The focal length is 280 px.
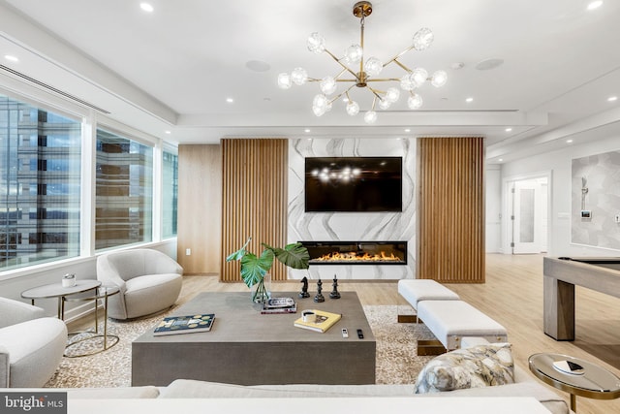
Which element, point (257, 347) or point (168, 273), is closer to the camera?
point (257, 347)

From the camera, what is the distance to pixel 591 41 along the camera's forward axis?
2346 millimetres

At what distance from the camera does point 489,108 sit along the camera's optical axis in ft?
13.0

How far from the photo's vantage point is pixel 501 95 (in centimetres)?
351

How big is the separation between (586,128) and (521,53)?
9.57 feet

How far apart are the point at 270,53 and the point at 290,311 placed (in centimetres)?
227

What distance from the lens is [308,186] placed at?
4.86 m

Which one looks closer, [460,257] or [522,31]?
[522,31]

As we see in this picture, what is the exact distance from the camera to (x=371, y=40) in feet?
7.80

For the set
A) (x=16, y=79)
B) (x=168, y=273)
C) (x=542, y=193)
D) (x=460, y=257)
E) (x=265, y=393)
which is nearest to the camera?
(x=265, y=393)

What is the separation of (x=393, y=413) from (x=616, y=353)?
3370 millimetres

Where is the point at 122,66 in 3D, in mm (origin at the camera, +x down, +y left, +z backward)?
(-1392, 1858, -2820)

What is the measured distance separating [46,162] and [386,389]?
4.05 meters

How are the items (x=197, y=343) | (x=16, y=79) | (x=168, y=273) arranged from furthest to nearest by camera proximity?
(x=168, y=273) > (x=16, y=79) > (x=197, y=343)

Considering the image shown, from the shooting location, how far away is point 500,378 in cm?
108

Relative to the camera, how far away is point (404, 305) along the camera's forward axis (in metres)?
3.70

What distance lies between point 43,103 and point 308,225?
3690mm

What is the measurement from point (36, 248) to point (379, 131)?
15.0 ft

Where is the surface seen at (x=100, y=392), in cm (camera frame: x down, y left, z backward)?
(59, 66, -90)

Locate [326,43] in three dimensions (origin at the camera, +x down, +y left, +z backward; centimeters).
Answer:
(-139, -14, -242)

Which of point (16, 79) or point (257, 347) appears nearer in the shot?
point (257, 347)

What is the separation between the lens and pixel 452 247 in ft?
15.8

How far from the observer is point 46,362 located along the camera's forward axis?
185cm
